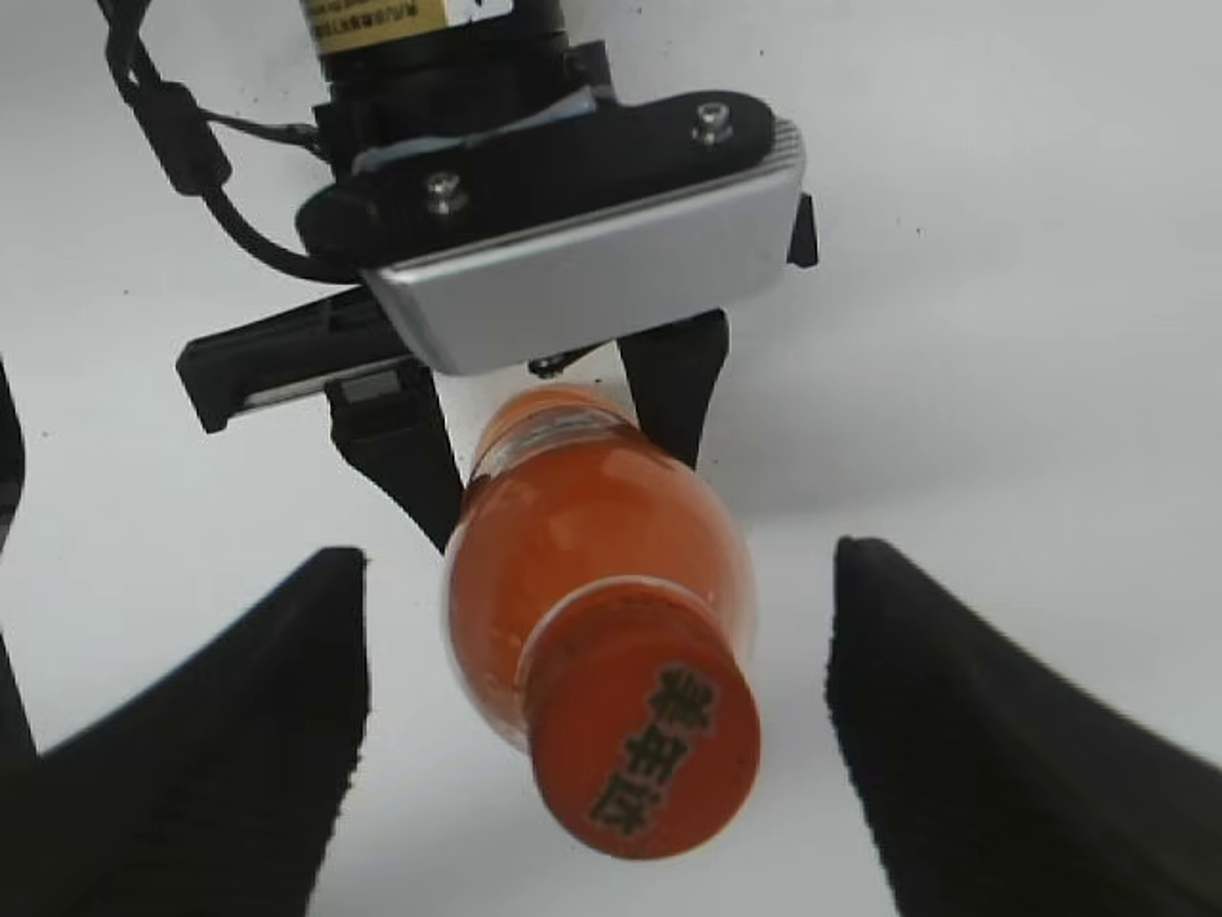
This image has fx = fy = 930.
**How wide is the orange cap near <642, 715> from the gripper's point of view? No need to be exact.**
A gripper closing on the orange cap near <642, 715> needs an opening of about 29 mm.

**Say the depth of the label near <346, 33>. No need to be exact.**
The camera sees the label near <346, 33> at a depth of 194 mm.

